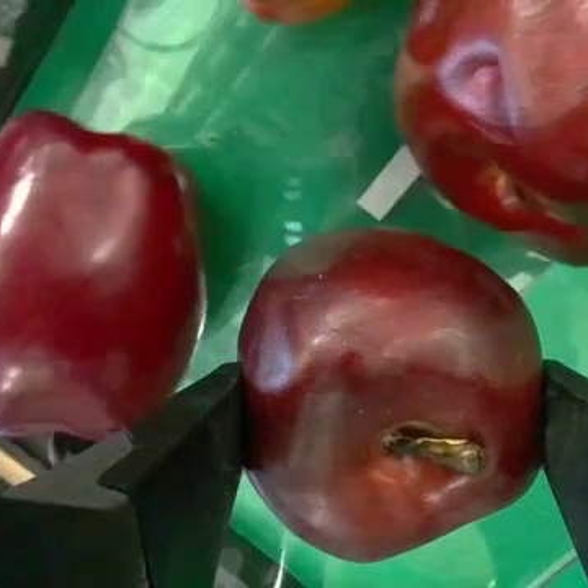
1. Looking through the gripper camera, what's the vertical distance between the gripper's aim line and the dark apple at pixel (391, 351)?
Up 1.8 cm
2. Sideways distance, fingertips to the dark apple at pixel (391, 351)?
Left 0.3 cm
